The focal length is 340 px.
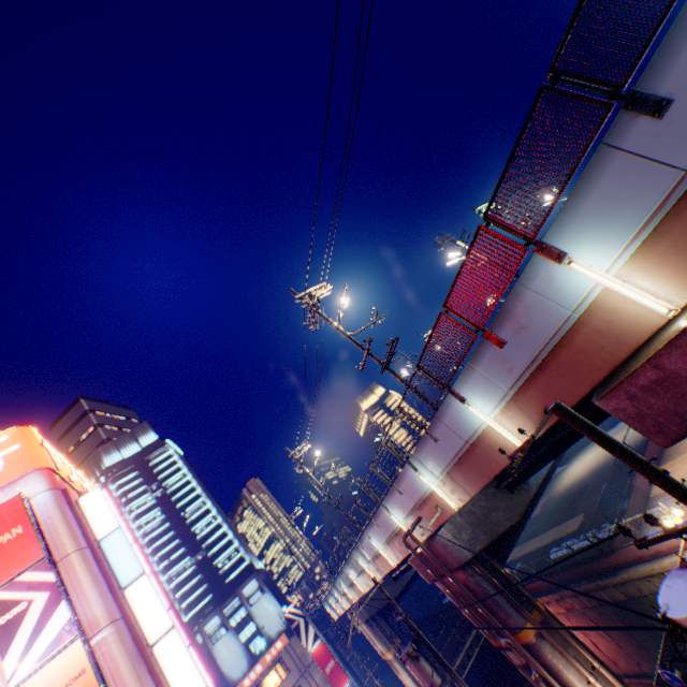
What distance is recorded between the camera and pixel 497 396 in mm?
9414

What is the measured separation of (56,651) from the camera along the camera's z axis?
15883 millimetres

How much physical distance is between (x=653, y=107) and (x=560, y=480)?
4558 centimetres

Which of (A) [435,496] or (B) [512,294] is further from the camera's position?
(A) [435,496]

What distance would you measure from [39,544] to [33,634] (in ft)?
13.6

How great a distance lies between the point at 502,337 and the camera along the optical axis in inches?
334

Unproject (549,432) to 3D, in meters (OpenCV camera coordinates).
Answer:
(7.69, 3.31, 12.84)

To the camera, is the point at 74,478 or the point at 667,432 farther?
the point at 74,478

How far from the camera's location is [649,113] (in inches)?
199

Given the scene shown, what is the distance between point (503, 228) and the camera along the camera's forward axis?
23.5 feet

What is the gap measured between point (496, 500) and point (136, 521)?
246 ft

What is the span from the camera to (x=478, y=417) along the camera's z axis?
1027 cm

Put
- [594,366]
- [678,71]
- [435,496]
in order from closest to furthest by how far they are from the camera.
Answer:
[678,71] < [594,366] < [435,496]

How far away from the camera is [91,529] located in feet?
73.8

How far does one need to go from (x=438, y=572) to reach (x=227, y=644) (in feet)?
203

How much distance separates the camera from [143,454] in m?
75.8

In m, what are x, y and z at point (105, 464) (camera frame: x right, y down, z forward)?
(-50.75, 25.77, 73.31)

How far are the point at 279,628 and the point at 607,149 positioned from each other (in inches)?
2992

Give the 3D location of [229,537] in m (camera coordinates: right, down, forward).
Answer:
(-22.34, 37.86, 67.12)

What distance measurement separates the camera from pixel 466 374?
32.3ft

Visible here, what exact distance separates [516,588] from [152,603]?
1931 cm

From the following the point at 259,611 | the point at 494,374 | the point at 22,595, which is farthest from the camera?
the point at 259,611

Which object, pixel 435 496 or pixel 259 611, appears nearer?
pixel 435 496
